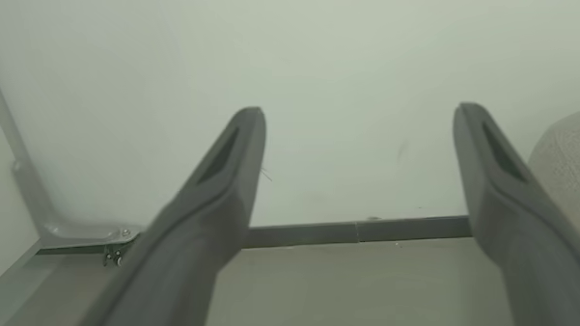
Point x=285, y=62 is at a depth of 81.4 centimetres.
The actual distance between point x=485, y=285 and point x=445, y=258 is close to 9.6 centimetres.
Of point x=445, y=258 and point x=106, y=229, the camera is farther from point x=106, y=229.
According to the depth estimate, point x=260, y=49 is 81.4 centimetres from the camera.
